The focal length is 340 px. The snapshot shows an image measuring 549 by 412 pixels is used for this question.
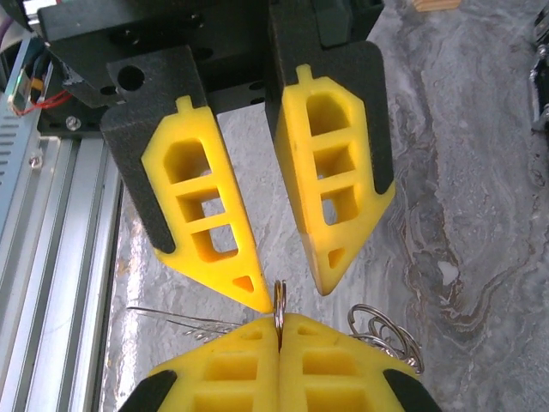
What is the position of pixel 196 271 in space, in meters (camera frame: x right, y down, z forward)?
(-0.022, 0.018, 0.092)

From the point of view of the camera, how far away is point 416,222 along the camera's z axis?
1.048ft

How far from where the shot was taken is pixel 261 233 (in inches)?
11.94

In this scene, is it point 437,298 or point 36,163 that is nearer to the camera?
point 437,298

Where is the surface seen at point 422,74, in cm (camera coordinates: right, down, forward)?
(17.9, -16.1, 40.6)

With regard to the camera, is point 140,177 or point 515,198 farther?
point 515,198

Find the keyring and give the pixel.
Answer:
[279,294]

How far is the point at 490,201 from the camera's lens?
0.34 m

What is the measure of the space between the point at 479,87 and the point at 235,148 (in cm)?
30.8

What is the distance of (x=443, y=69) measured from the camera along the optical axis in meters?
0.41

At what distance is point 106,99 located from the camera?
0.11 meters

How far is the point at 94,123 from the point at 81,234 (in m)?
0.12

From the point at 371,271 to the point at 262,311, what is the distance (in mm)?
218

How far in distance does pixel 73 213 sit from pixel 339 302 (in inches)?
9.79

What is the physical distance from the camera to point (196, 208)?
0.10m

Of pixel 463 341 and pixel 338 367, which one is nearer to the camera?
pixel 338 367

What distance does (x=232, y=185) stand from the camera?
8.7 centimetres

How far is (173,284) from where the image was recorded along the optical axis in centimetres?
27.9
